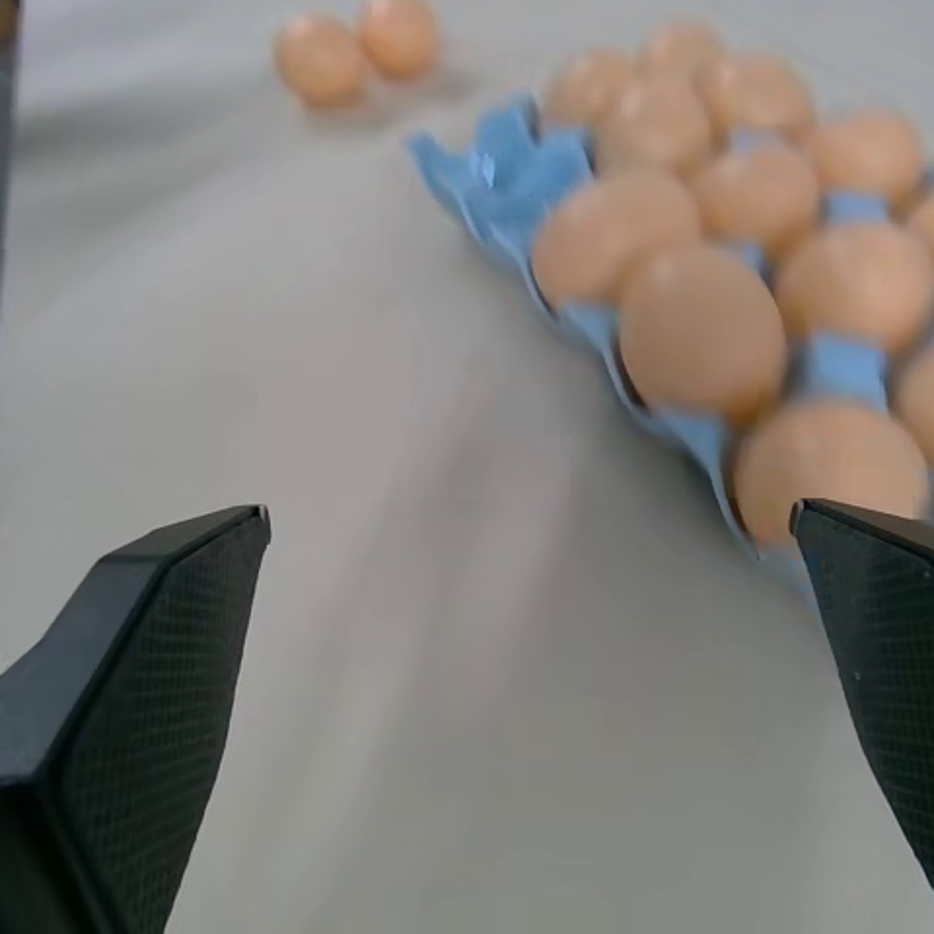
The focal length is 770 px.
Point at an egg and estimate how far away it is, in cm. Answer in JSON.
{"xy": [822, 448], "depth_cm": 16.4}
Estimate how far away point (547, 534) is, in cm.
20.9
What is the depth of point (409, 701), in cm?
18.1
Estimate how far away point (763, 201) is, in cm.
23.1
